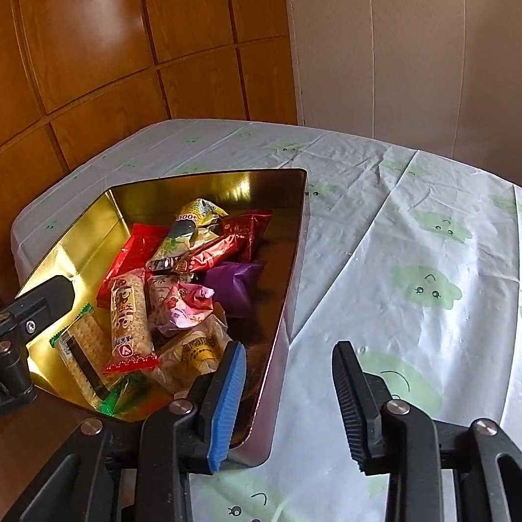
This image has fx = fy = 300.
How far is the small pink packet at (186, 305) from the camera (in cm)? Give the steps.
Real size ≈ 4.2 cm
Opposite edges: (167, 334), (201, 285)
Size in the image = √((201 - 167)² + (334 - 285)²) = 60 px
Depth = focal length · real size / size in the image = 300 · 4.2 / 60 = 21.0 cm
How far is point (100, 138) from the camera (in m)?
0.727
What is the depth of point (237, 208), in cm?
35.7
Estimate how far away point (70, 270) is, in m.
0.297
